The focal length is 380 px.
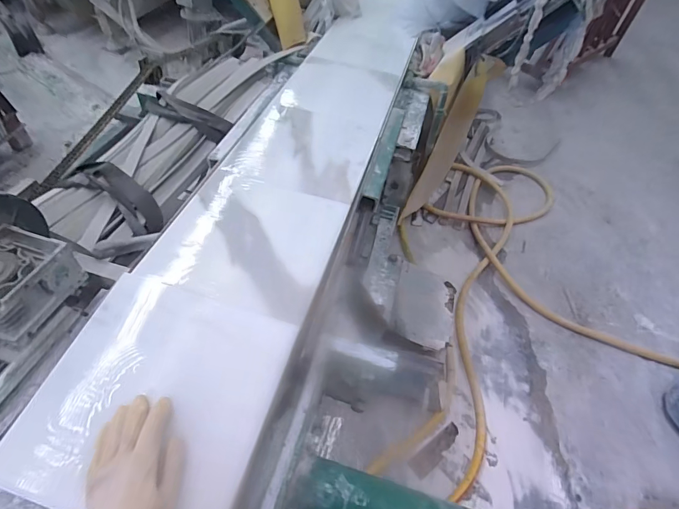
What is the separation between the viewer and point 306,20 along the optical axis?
4.231 feet

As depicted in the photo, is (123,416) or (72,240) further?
(72,240)

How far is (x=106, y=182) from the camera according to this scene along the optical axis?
97.5 cm

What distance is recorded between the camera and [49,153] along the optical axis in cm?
181.9

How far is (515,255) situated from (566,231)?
0.34 m

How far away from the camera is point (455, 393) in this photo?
1.30 metres

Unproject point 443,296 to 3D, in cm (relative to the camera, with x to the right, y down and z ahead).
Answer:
(31.2, 12.5, 114.8)

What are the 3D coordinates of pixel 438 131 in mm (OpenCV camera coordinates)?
(350, -434, 1350)

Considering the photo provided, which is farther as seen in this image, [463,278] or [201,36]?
[201,36]

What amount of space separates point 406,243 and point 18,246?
1367mm

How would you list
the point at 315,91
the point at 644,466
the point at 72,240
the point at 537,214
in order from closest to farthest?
the point at 72,240
the point at 315,91
the point at 644,466
the point at 537,214

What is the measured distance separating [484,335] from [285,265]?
1.07 meters

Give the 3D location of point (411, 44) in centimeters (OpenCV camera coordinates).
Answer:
(23.9, -69.8, 126.9)

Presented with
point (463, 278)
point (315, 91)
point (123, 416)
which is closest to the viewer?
point (123, 416)

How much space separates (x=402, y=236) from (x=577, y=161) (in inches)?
47.28

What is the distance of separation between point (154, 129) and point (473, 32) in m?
0.98

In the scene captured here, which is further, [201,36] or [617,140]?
[617,140]

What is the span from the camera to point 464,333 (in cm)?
145.8

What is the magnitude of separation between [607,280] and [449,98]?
1.12 meters

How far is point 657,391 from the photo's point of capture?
1.40 m

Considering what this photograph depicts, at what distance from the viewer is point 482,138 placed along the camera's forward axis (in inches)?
86.83

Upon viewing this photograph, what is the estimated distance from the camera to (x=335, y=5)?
1.33 m

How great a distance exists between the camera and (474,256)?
1704mm
